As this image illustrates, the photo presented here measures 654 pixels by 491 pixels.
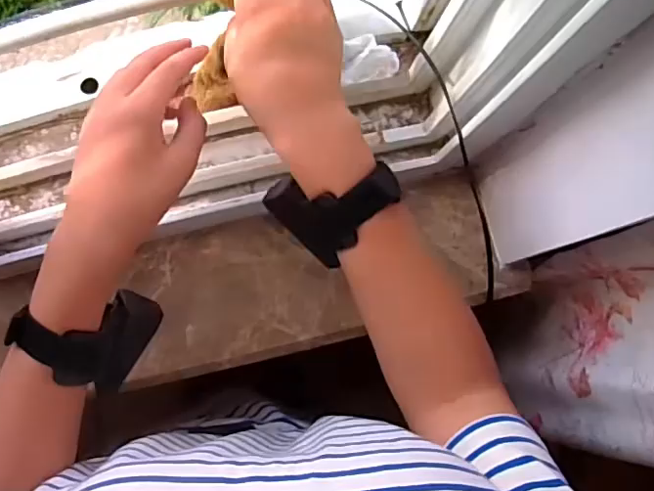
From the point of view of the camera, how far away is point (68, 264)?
1.055 ft

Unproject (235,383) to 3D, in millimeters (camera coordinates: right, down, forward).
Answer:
(-161, 247, 1055)

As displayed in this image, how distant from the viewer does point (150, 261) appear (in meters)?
0.464

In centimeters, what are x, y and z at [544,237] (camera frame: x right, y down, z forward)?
(17.4, -0.9, 45.5)

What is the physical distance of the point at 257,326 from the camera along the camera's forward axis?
1.534ft

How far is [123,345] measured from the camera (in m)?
0.381

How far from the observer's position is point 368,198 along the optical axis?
0.370 meters

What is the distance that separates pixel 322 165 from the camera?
14.37 inches

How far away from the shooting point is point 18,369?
32.3cm

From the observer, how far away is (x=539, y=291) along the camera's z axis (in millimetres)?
613

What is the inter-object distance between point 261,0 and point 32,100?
240 mm

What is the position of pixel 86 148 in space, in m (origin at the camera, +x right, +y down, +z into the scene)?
(-0.136, -0.058, 0.325)

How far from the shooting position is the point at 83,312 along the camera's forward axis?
1.090 feet
